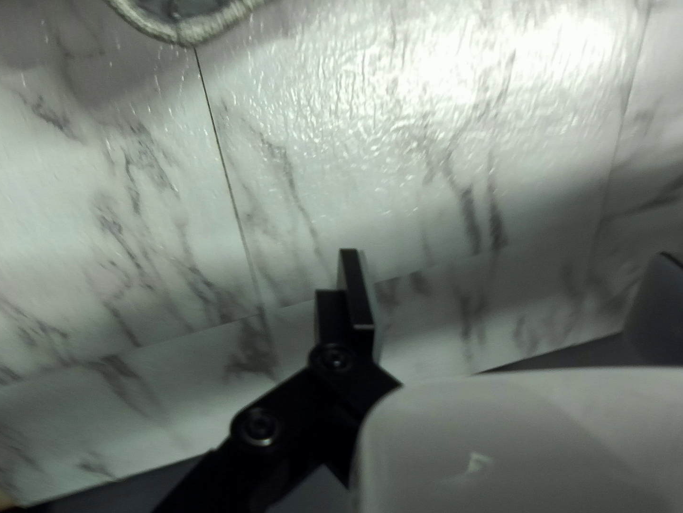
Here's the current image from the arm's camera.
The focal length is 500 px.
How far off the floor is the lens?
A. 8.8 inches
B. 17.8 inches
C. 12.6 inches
C. 12.6 inches
